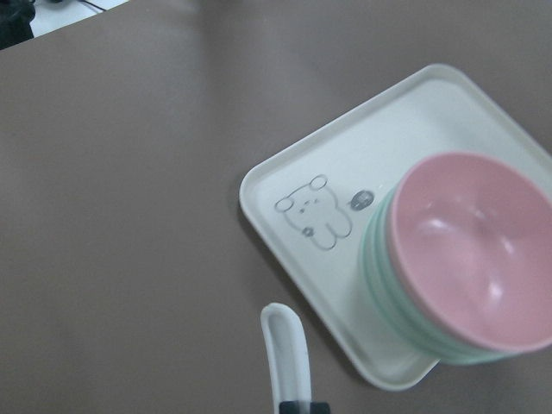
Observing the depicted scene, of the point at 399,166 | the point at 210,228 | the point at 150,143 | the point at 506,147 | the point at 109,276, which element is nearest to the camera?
the point at 109,276

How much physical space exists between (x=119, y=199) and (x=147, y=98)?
0.113 meters

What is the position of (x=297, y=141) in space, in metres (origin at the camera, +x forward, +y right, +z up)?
(0.400, 0.021, 0.067)

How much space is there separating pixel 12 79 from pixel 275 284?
31.7 centimetres

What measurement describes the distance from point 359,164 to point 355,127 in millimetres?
46

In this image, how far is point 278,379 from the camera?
0.168m

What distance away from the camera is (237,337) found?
0.311m

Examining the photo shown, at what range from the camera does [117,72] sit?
1.326 ft

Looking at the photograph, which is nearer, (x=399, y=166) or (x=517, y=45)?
(x=399, y=166)

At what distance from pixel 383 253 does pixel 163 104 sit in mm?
259

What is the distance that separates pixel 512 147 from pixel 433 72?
0.122 m

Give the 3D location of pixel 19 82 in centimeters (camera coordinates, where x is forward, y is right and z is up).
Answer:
(38.2, -24.6, 12.2)

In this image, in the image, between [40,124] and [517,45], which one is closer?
[40,124]

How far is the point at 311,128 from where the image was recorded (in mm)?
410

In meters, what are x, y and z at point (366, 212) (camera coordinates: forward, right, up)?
(0.376, 0.085, -0.003)

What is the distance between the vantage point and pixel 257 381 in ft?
0.983

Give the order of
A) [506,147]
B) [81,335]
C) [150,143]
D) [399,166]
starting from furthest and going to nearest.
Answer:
[506,147] > [399,166] > [150,143] > [81,335]

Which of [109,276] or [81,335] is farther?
[109,276]

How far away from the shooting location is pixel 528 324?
276mm

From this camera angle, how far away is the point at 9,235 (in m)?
0.319

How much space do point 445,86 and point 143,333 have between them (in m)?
0.412

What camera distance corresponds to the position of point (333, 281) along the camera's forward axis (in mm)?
339

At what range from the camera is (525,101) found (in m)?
0.476
